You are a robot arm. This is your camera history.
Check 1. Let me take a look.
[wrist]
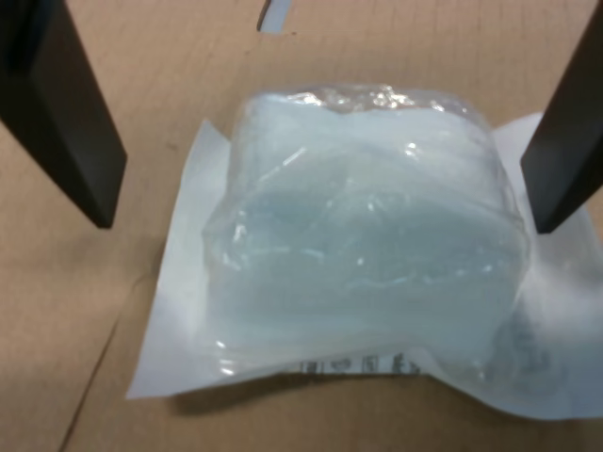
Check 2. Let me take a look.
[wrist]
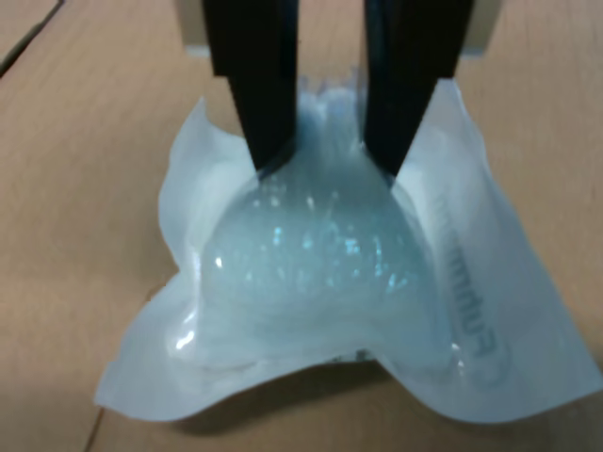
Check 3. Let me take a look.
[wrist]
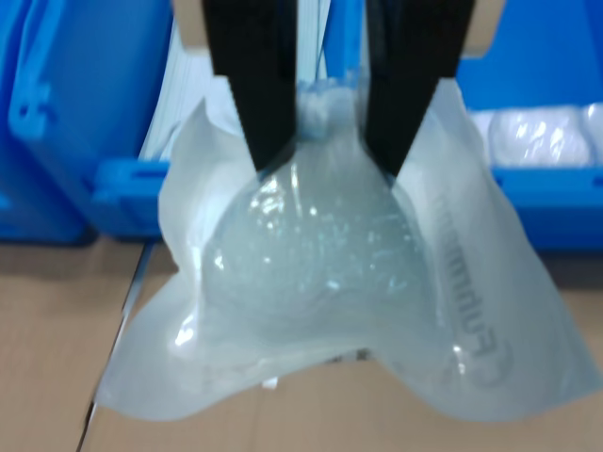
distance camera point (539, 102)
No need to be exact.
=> 353 mm
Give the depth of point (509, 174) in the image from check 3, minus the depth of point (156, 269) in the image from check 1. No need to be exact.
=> 140 mm
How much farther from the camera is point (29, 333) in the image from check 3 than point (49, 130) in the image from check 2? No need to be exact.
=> 142 mm
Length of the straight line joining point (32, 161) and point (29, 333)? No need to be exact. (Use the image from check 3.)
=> 95 mm
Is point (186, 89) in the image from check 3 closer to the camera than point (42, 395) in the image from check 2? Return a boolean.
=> false
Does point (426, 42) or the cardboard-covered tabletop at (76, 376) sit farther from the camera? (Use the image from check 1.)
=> point (426, 42)
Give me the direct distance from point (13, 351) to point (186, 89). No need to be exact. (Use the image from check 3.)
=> 179 mm
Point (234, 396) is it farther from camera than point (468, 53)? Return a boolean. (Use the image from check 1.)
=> false
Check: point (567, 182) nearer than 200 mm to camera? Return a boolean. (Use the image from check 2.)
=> true
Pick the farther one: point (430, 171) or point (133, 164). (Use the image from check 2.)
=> point (133, 164)
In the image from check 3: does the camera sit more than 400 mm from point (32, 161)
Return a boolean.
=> false
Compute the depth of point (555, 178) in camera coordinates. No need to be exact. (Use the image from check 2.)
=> 141 mm
